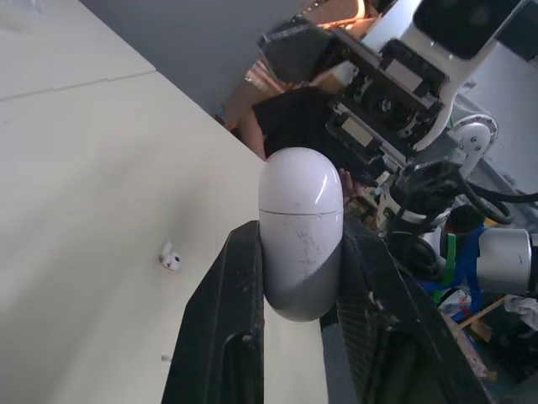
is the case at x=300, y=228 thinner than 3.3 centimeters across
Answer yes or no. yes
